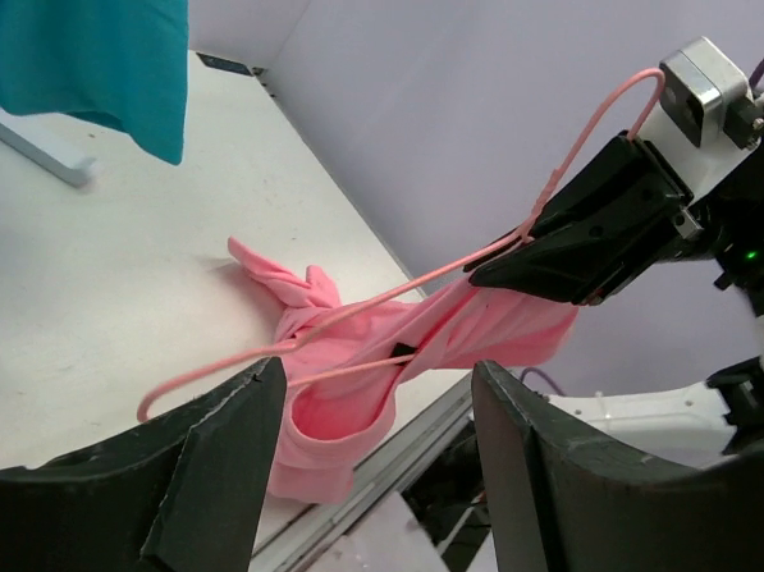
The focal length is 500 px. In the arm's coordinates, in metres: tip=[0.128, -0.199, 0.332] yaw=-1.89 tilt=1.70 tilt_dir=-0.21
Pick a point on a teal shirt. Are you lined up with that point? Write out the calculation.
Teal shirt: at (104, 63)
Going straight down, the gripper lands: below the picture
Error right in the picture ≈ -0.146 m
Error up in the picture ≈ 0.208 m
Picture right, in the arm's axes = (cos(yaw), sin(yaw)) = (cos(-1.89), sin(-1.89)) = (-0.314, -0.949)
Picture up, in the arm's axes = (-sin(yaw), cos(yaw)) = (0.949, -0.314)
Move = error right · picture right + error up · picture up = -0.146 · (-0.314, -0.949) + 0.208 · (0.949, -0.314) = (0.243, 0.073) m
Target = tip + move = (0.128, -0.199) + (0.243, 0.073) = (0.371, -0.126) m
Length of the move = √(0.243² + 0.073²) = 0.254 m
Lined up (within 0.02 m)? 0.254 ≥ 0.02, so no
